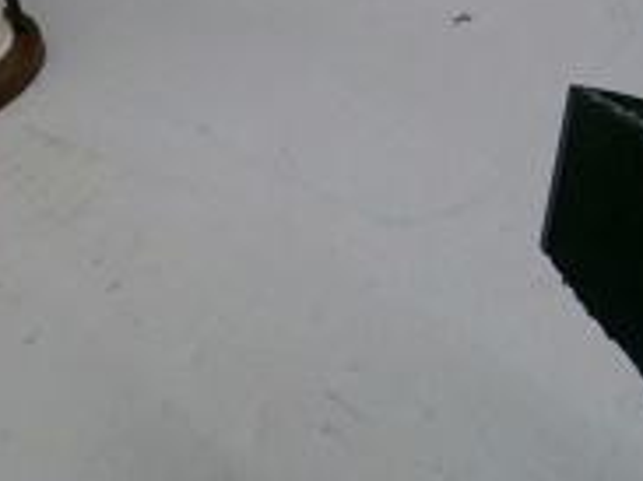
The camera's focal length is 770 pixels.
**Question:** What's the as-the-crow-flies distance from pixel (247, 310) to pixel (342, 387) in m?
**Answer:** around 0.041 m

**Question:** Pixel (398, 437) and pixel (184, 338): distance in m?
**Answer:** around 0.071 m

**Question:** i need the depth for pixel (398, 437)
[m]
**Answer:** around 0.213 m

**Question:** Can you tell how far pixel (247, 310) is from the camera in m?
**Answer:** around 0.244 m

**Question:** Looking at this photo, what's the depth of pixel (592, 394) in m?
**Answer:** around 0.219 m

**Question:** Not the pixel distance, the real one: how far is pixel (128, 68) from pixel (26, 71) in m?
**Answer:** around 0.049 m

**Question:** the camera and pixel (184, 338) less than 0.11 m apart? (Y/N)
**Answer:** N

